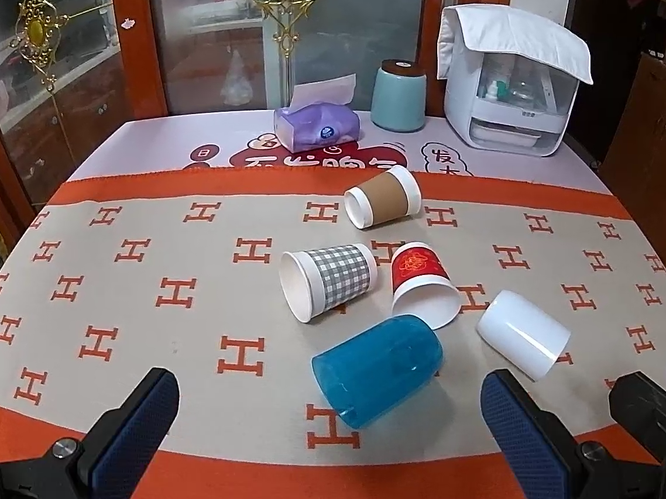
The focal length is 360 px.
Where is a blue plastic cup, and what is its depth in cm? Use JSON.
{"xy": [374, 371], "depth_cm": 28.1}
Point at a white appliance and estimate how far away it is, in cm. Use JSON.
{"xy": [514, 70], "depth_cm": 54.1}
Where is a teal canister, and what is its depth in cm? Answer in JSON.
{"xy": [397, 93], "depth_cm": 62.4}
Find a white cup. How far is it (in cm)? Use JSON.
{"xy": [514, 326], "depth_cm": 31.7}
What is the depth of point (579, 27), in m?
1.946
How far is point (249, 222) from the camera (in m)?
0.479
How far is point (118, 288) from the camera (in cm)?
39.5
